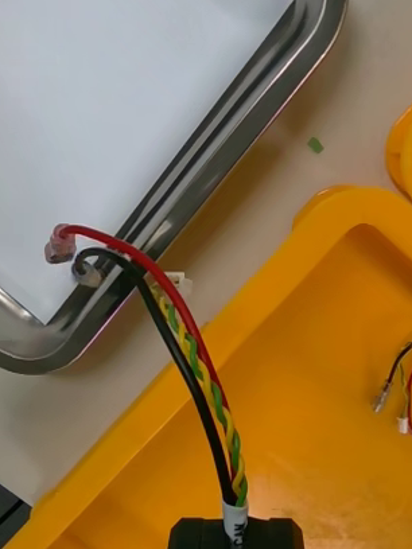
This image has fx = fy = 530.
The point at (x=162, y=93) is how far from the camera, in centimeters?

Roughly 26.0 centimeters

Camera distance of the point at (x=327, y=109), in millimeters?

Roughly 258 millimeters

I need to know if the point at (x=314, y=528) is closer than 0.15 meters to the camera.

No

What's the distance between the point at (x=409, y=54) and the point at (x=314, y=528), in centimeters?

Roughly 27.3 centimeters

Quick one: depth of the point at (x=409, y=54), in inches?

Roughly 9.7 inches

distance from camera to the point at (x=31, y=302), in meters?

Roughly 0.300 meters

